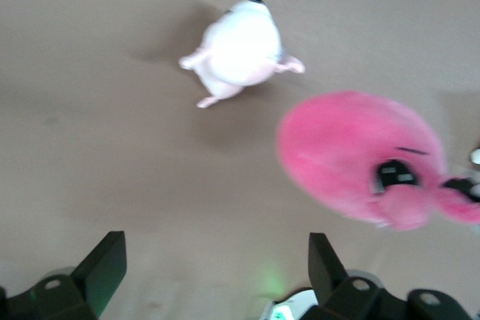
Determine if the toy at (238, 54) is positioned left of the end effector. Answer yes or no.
no
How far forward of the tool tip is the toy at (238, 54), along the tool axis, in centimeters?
23.9 centimeters
